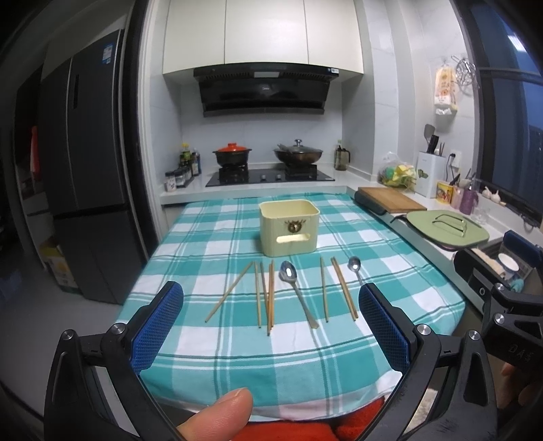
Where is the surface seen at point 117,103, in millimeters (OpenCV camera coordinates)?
(-770, -615, 719)

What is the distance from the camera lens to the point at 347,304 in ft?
1.37

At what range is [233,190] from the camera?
1.06 meters

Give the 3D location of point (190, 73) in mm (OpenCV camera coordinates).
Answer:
(-498, -959, 1008)

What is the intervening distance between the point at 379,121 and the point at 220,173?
105.1 centimetres

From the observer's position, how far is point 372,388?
230mm

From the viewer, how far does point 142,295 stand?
436 millimetres

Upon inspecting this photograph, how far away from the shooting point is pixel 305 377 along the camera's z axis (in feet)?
0.88

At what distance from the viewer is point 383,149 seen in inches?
43.91

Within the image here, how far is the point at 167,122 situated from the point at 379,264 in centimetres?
134.0

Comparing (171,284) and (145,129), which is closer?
(171,284)

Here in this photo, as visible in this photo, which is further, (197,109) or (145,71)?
(197,109)

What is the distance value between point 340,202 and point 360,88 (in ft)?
2.80

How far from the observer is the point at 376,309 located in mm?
87

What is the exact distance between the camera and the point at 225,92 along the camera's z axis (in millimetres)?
1174

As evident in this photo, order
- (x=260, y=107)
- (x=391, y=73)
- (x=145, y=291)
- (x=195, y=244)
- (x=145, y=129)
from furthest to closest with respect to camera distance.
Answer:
(x=260, y=107) > (x=391, y=73) > (x=145, y=129) > (x=195, y=244) > (x=145, y=291)

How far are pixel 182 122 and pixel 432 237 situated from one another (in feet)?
5.49

